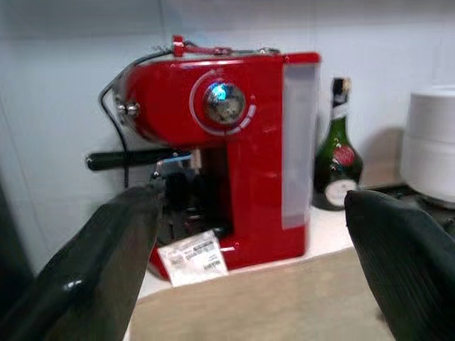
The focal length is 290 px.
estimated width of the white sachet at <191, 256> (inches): 3.0
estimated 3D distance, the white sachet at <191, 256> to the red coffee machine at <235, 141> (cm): 15.8
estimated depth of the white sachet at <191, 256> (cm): 37.7
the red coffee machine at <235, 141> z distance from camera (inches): 13.9
